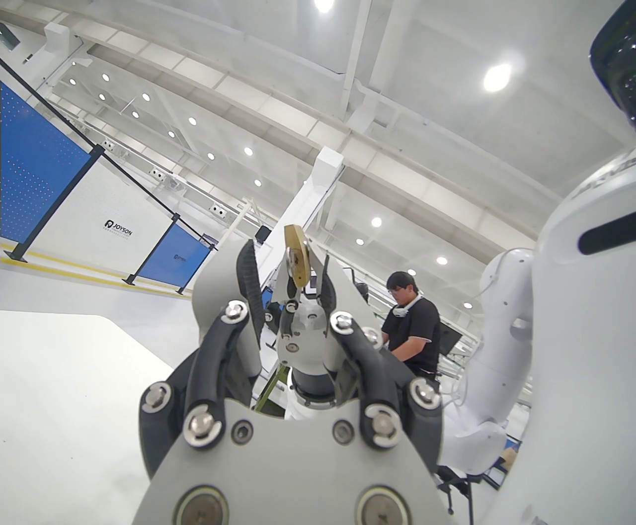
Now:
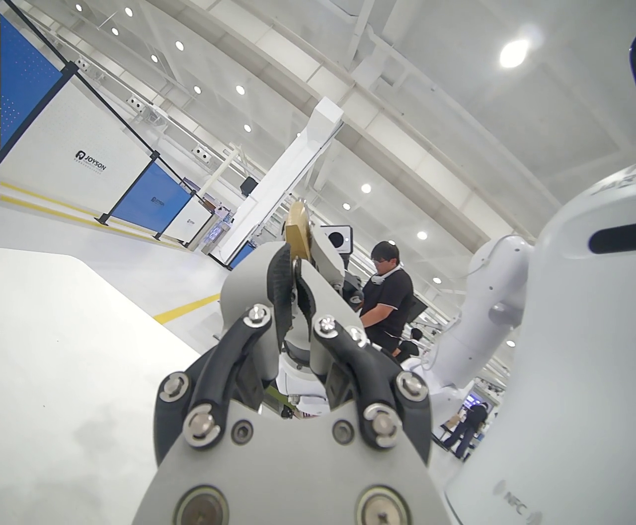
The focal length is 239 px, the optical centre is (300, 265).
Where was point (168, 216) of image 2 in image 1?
[189, 271]
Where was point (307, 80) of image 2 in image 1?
[307, 134]
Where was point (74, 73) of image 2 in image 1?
[101, 154]
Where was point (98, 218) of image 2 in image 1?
[126, 279]
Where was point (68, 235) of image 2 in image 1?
[98, 297]
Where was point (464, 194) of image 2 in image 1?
[476, 214]
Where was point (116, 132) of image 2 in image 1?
[141, 201]
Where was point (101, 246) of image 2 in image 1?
[129, 305]
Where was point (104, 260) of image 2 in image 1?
[131, 318]
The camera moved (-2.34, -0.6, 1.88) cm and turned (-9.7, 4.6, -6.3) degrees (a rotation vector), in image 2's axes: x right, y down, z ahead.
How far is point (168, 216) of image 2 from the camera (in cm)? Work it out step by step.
Match in image 1: (189, 271)
Lens distortion: small
With the camera's turn undone = (189, 271) rotated by (9.7, -4.6, 6.3) degrees = (165, 216)
Disparity in x = 165 − 168 = -3 px, too small to triangulate
Depth ≈ 408.1 cm
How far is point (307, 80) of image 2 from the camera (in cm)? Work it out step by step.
Match in image 1: (307, 134)
Lens distortion: small
With the camera's turn undone = (307, 134) rotated by (9.7, -4.6, 6.3) degrees = (306, 76)
Disparity in y = 76 − 80 = -4 px, too small to triangulate
Depth ≈ 367.8 cm
